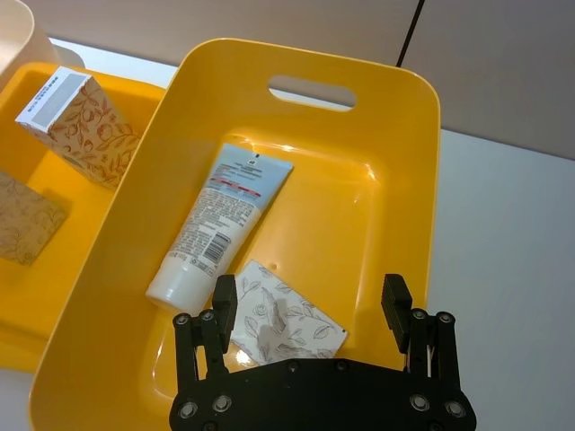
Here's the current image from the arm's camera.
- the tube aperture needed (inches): 2.2
